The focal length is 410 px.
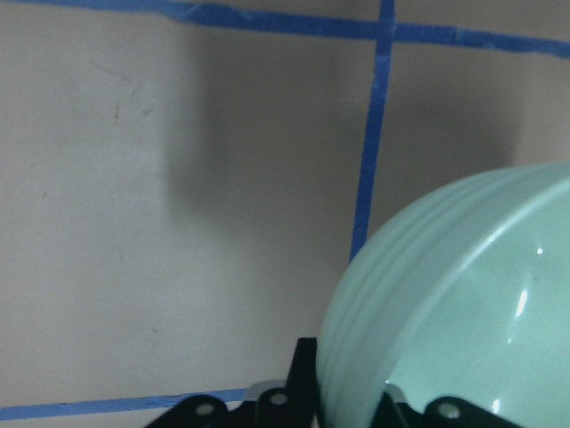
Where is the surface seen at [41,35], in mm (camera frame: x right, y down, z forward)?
(-121, -88, 202)

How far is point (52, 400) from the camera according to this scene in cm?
25.9

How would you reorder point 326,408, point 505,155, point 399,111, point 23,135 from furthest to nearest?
1. point 505,155
2. point 399,111
3. point 23,135
4. point 326,408

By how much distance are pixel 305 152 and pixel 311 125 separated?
16mm

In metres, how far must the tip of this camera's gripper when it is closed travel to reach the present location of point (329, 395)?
0.047

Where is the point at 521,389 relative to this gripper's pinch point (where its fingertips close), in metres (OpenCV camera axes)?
(0.087, 0.016, 0.015)

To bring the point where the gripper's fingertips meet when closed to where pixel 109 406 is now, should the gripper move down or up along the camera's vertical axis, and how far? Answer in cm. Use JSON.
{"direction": "down", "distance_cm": 6.6}

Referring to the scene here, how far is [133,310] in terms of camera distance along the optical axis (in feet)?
0.825

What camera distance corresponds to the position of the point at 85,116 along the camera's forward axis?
0.216 meters

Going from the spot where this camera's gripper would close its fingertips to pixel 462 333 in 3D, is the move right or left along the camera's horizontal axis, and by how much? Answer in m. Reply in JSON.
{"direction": "right", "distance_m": 0.060}

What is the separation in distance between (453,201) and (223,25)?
162mm

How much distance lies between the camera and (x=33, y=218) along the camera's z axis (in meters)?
0.226

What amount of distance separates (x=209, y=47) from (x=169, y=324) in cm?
16.4

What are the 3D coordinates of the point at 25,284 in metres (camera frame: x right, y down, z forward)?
(-0.150, 0.040, 0.235)

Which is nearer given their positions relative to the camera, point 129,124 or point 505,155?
point 129,124

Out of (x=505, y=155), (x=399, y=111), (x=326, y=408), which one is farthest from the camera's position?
(x=505, y=155)

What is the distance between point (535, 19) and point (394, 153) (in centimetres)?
11.8

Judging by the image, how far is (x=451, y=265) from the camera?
0.308ft

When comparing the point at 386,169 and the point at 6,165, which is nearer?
the point at 6,165

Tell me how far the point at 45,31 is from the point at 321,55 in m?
0.140

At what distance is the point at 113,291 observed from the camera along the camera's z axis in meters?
0.246

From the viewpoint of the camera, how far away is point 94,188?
228 mm

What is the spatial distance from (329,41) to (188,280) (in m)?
0.162

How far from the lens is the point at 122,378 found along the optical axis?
26.3 centimetres

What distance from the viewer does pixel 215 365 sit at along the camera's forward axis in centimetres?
27.0

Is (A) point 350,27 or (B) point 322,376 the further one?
(A) point 350,27

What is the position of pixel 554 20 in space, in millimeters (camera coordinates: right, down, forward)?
(165, -120, 254)
